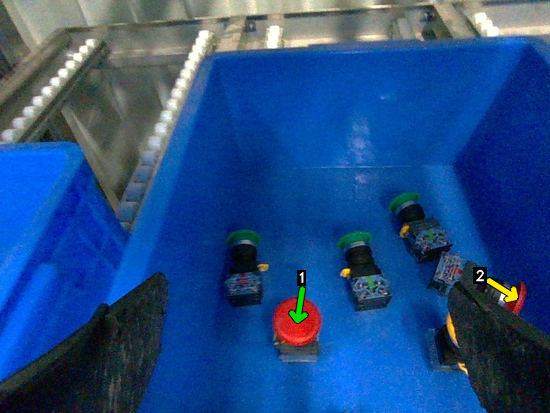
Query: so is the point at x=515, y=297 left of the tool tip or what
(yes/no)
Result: no
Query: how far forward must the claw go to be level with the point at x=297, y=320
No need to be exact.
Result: 0.13 m
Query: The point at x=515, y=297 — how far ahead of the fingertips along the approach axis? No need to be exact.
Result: 0.16 m
